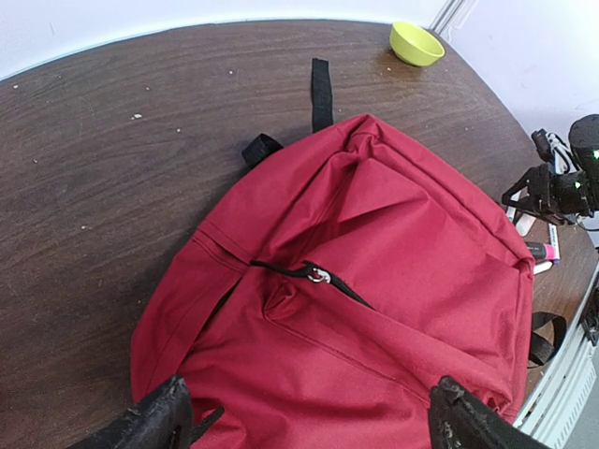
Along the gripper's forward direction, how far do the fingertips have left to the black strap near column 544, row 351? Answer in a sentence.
Projected onto the approach axis, the distance from the fingertips to the black strap near column 544, row 351 comes to 14cm.

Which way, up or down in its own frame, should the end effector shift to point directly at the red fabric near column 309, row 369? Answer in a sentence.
In the gripper frame, the vertical direction toward the red fabric near column 309, row 369 is down.

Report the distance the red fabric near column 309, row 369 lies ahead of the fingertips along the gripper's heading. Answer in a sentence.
Projected onto the approach axis, the distance from the fingertips to the red fabric near column 309, row 369 comes to 9cm.

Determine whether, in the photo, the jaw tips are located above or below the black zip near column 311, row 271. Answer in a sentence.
In the photo, the jaw tips are below the black zip near column 311, row 271.

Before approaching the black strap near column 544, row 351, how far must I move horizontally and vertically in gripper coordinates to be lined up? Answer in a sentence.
Aligning the claw with the black strap near column 544, row 351 in the end effector's frame takes 27cm right and 15cm down.

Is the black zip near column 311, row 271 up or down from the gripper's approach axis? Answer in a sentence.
To aim directly at the black zip near column 311, row 271, the end effector must shift, in its own frame, down.

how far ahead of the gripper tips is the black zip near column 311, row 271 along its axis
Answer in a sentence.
Depth-wise, along the approach, the black zip near column 311, row 271 lies in front of the fingers by 12cm.

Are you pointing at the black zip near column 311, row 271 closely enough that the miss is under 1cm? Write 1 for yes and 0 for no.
0

